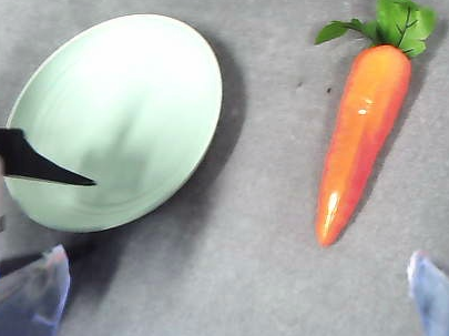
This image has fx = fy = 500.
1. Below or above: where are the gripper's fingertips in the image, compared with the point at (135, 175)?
below
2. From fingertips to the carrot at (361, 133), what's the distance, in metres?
approx. 0.217 metres
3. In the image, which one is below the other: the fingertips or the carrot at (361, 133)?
the fingertips
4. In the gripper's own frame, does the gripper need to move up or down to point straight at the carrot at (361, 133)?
down
